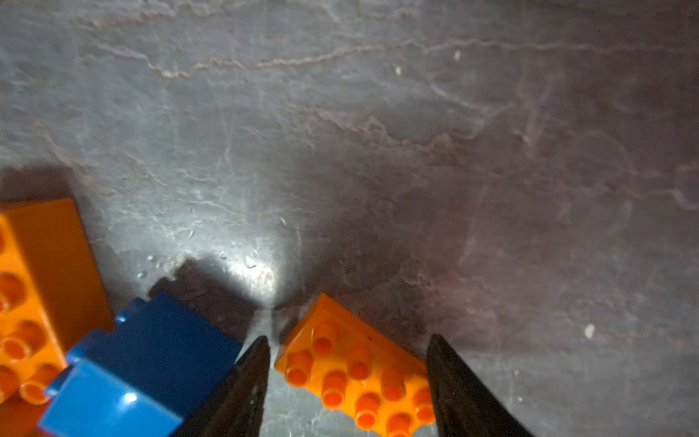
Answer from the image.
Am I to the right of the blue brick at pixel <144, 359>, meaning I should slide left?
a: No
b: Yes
b
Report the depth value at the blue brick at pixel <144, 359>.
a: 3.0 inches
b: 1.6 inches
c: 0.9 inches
a
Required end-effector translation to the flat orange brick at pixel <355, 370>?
right: 0.2 inches; down: 0.1 inches; back: 0.2 inches
